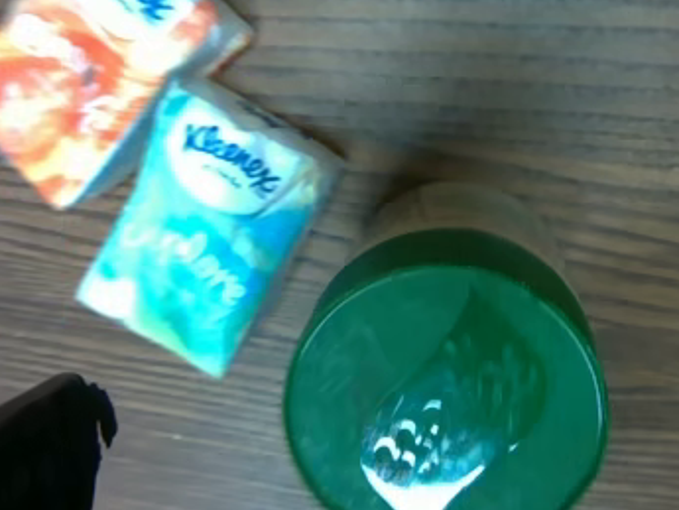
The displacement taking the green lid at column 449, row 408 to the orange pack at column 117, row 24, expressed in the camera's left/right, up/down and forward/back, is 8.8 centimeters to the left, 8.6 centimeters up and 4.7 centimeters forward.
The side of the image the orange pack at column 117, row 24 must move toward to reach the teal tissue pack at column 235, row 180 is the right.
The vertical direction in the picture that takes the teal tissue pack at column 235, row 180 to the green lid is down.
